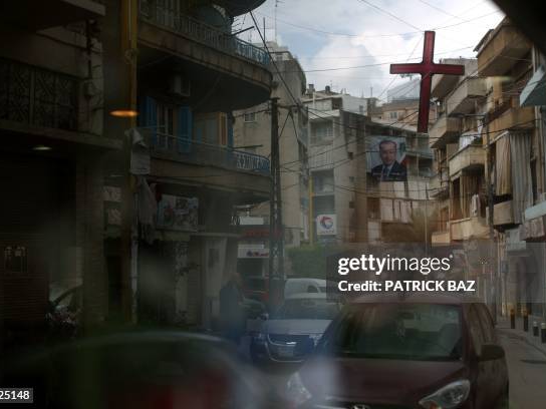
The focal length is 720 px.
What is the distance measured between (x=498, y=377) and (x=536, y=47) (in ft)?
13.2

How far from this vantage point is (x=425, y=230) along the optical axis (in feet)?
66.8

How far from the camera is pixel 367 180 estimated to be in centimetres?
1529

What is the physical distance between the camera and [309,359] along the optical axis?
6.06 meters

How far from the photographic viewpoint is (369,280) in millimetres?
15498

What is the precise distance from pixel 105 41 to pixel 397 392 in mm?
9103

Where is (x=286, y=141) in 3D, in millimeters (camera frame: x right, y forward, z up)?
(374, 19782, 1733)

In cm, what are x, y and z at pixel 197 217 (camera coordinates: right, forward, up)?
(-177, 1676, -29)

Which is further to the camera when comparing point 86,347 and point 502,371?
point 502,371

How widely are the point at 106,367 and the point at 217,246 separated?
45.8 feet

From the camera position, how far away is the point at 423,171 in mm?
18589

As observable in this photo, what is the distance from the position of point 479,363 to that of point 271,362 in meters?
5.37

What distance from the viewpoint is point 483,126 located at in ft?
86.4

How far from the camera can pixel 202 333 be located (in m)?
5.39

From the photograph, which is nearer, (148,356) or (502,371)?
(148,356)

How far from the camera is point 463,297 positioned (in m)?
6.50

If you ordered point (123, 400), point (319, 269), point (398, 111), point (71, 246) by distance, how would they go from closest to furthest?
1. point (123, 400)
2. point (71, 246)
3. point (398, 111)
4. point (319, 269)

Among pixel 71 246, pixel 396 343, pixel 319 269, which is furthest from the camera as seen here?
pixel 319 269

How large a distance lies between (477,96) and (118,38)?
16279 mm

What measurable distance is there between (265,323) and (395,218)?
7289 millimetres

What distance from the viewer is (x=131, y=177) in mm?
11197

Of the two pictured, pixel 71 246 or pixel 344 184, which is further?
pixel 344 184

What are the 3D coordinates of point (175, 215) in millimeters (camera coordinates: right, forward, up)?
(-2116, 15479, -228)
